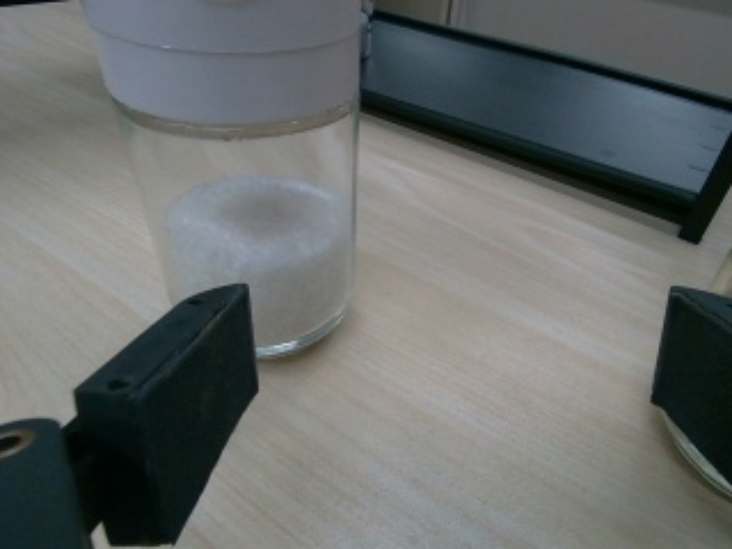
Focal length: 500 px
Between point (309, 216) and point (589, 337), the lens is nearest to point (309, 216).
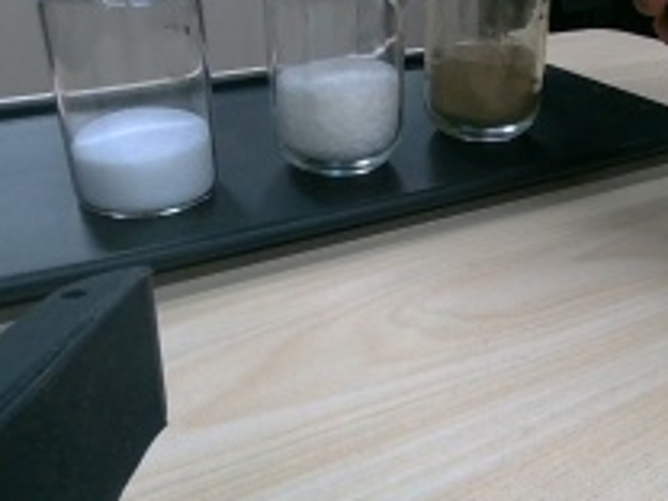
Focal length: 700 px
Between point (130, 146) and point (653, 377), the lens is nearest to point (653, 377).
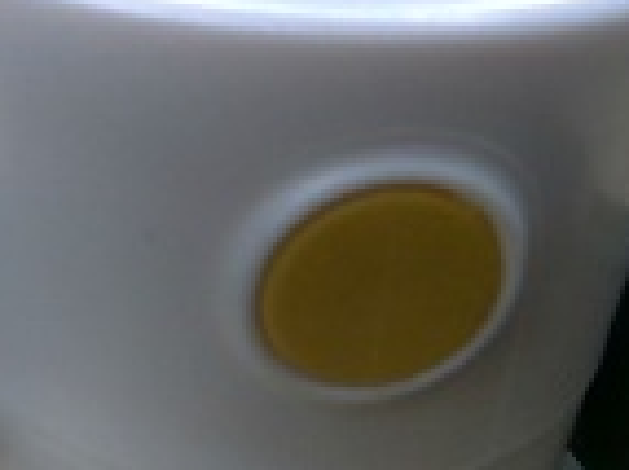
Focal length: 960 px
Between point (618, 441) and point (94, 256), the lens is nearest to point (94, 256).
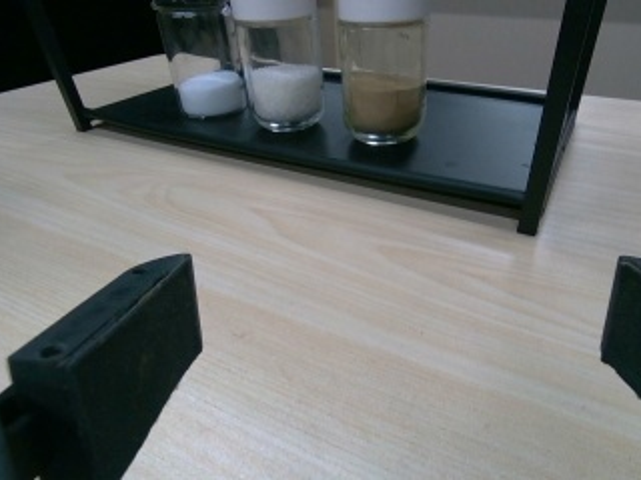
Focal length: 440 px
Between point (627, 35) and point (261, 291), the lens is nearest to point (261, 291).
